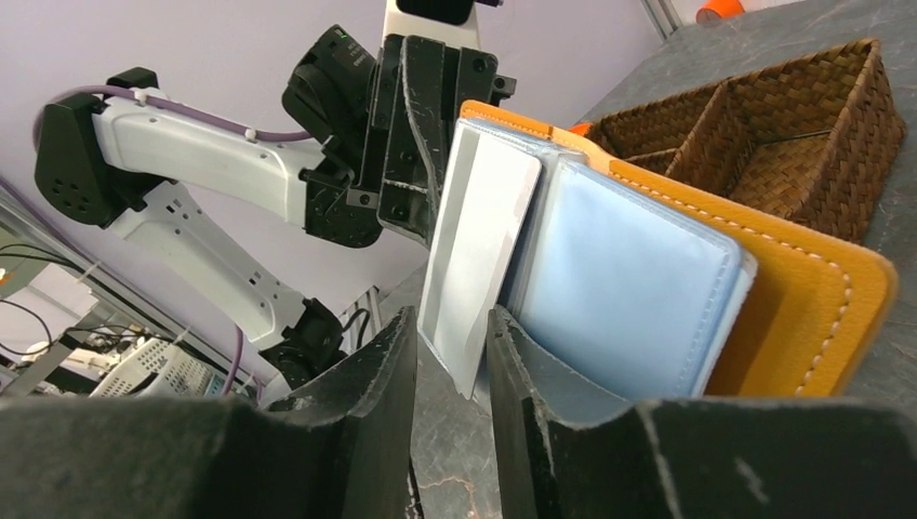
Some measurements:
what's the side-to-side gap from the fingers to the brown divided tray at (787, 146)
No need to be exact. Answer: 298 millimeters right
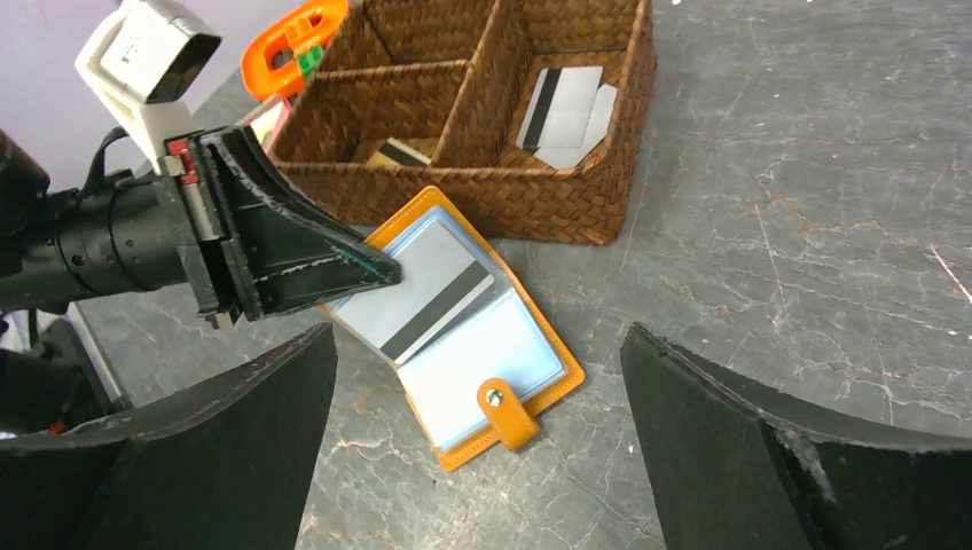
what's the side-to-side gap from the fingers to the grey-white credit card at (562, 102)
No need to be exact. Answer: 65 millimeters right
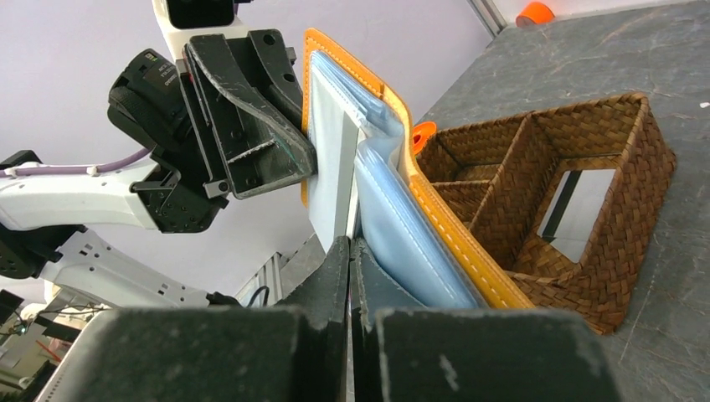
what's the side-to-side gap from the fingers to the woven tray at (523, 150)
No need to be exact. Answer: 181 millimeters right
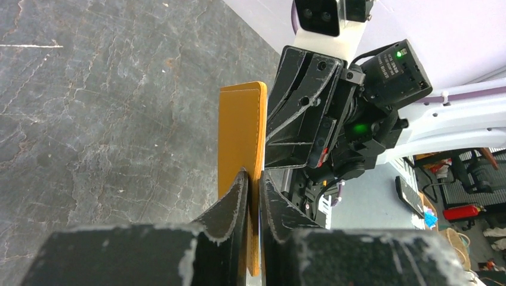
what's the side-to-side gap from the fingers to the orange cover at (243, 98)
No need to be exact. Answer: 5 millimeters left
